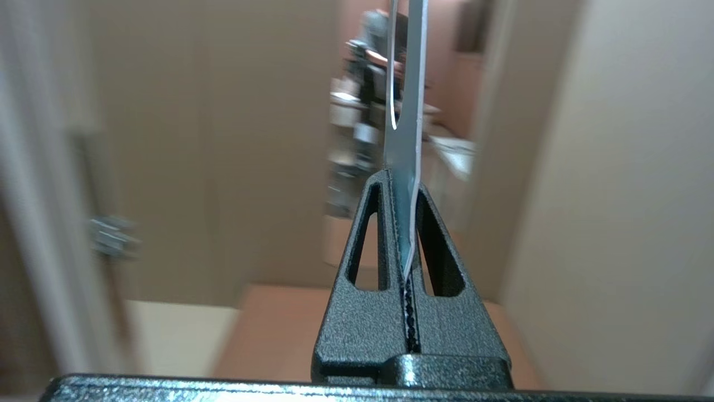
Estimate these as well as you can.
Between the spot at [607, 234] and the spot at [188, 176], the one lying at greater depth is the spot at [188, 176].
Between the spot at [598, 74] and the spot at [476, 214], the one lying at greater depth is the spot at [476, 214].
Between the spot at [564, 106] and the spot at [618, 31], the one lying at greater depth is the spot at [564, 106].
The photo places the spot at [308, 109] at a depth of 78.7 cm.
